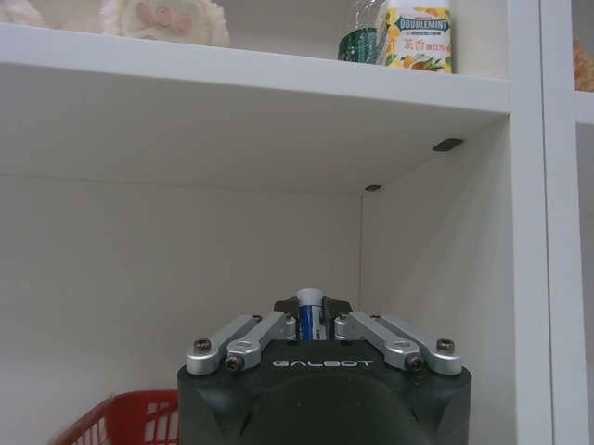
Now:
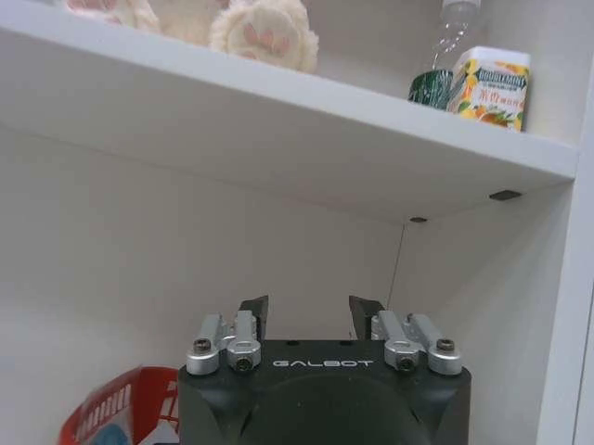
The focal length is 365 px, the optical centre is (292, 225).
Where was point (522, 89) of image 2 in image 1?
[446, 32]
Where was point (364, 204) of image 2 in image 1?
[314, 181]
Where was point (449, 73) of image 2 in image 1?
[373, 30]
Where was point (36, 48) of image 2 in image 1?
out of view
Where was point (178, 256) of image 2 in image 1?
[132, 272]
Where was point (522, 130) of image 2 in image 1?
[453, 73]
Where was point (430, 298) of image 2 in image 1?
[396, 264]
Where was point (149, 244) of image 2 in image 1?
[99, 265]
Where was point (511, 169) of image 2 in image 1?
[447, 114]
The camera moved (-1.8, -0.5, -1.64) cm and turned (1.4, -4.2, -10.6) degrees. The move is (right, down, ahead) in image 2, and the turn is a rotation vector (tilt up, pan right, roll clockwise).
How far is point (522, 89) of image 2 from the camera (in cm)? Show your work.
Match in image 1: (446, 32)
Lens distortion: small
Without the rotation = (446, 32) rotated by (-1.4, 4.2, 10.6) degrees = (510, 71)
Disparity in y = 71 - 89 = -18 px
Pixels from centre = 71 - 225 = -154 px
Depth = (focal length * move down - pixels from centre * move ahead) / disparity = (365 * (-0.5) - (-154) * (-1.64)) / (-18) = (-182.5 - 252.56) / (-18) = -435.06 / (-18) = 24.2 cm
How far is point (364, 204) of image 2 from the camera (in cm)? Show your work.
Match in image 1: (314, 181)
Lens distortion: small
Without the rotation = (314, 181) rotated by (-1.4, 4.2, 10.6) degrees = (348, 197)
Disparity in x = 348 - 364 = -16 px
Pixels from centre = 348 - 292 = 56 px
Depth = (focal length * move right - pixels from centre * move ahead) / disparity = (365 * (-1.8) - 56 * (-1.64)) / (-16) = (-657 - (-91.84)) / (-16) = -565.16 / (-16) = 35.3 cm
